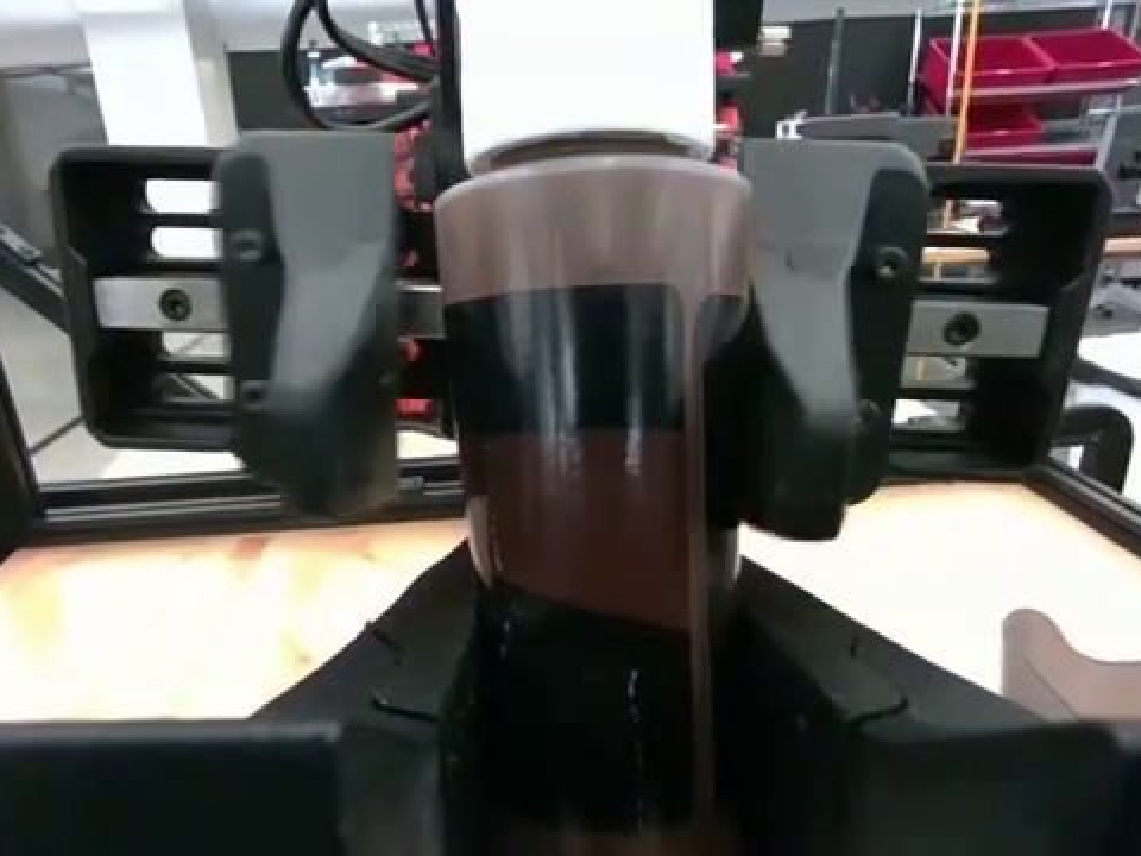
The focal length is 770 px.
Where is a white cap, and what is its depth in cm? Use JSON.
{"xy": [581, 67], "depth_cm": 7.7}
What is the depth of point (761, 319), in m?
0.085
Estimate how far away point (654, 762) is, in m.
0.076
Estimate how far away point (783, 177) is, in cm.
11.0
